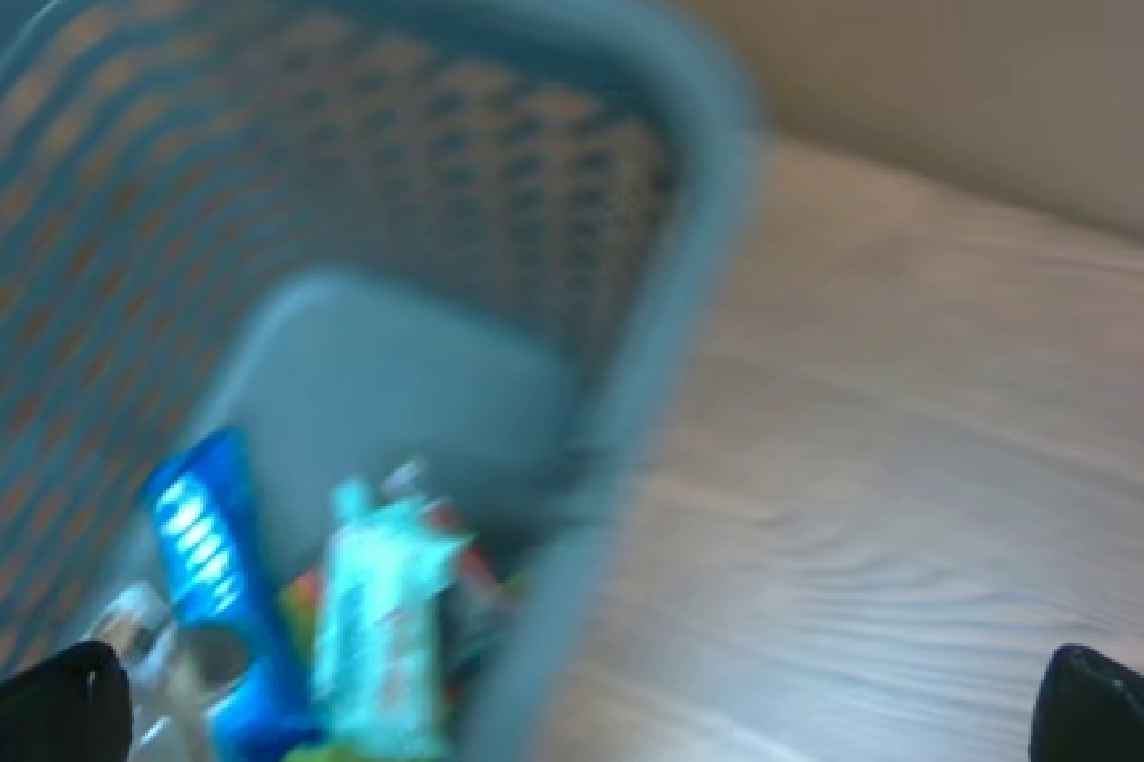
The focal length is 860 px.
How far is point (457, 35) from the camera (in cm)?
31.5
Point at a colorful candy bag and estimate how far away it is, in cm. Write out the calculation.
Location: (391, 557)
Edges: (373, 757), (401, 500)
Size in pixels = sqrt((401 - 373)**2 + (757 - 500)**2) = 259 px
Physical size ~ 12.5 cm
Distance = focal length * physical size / size in pixels = 860 * 12.5 / 259 = 41.5 cm
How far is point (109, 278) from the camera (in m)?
0.412
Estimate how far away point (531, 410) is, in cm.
50.4
